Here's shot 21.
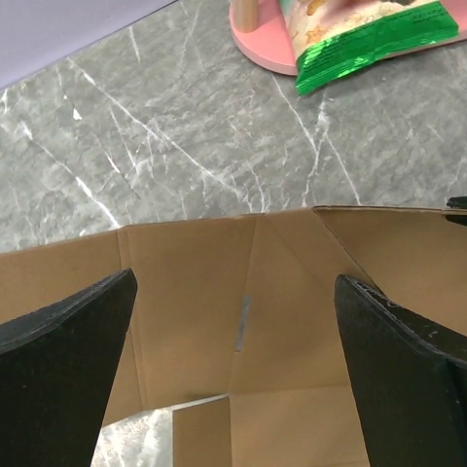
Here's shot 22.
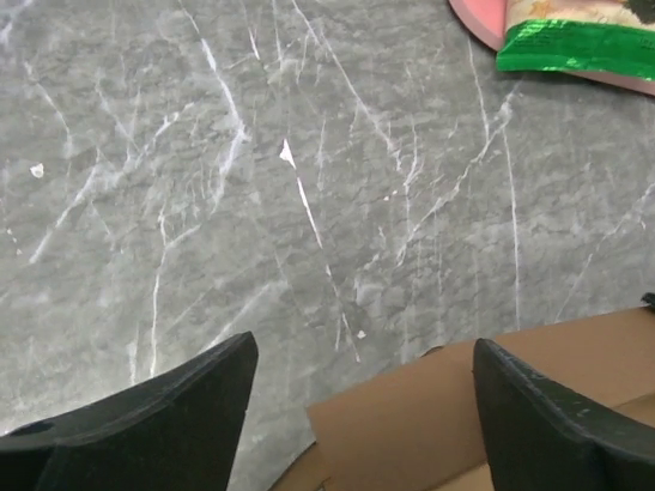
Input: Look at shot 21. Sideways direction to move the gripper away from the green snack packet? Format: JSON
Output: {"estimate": "left"}
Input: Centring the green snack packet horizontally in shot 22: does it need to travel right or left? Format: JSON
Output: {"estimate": "left"}
